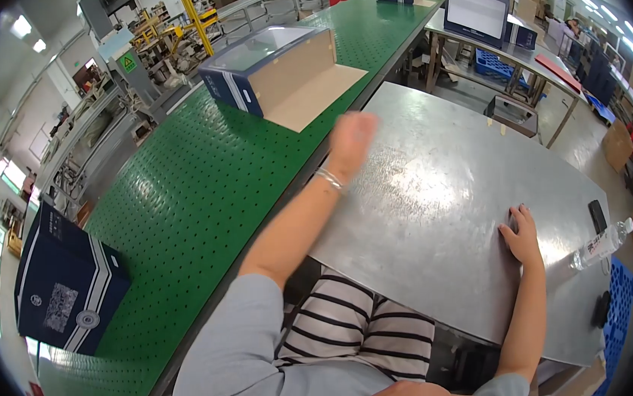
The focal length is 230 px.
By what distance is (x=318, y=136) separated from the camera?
0.612 metres

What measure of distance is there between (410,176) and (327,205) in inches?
9.42

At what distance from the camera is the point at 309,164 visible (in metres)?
0.563

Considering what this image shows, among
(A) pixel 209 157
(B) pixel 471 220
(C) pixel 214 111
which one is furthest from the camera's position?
(C) pixel 214 111

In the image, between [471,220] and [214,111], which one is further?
[214,111]

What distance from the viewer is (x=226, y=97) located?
2.470 feet

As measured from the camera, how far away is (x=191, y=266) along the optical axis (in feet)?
1.561

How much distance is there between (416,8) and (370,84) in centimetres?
158.5

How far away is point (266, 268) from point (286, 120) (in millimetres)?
449

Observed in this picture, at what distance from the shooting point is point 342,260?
445mm

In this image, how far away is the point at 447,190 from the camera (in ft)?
1.559

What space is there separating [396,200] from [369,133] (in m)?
0.175

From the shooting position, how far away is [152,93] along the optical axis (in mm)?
1442

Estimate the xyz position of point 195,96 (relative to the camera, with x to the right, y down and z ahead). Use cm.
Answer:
(-57.8, -48.2, 92.2)

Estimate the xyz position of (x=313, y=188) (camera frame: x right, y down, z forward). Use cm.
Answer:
(-0.5, -1.6, 39.2)

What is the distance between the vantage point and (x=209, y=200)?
0.567m

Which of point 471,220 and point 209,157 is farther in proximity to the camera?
point 209,157

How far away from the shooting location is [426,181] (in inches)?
19.50

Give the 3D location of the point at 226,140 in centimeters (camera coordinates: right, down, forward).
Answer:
(-28.5, -18.1, 67.8)

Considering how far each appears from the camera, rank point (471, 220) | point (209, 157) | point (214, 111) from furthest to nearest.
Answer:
1. point (214, 111)
2. point (209, 157)
3. point (471, 220)

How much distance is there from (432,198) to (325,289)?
322 mm

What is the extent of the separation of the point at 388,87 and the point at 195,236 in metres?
0.734
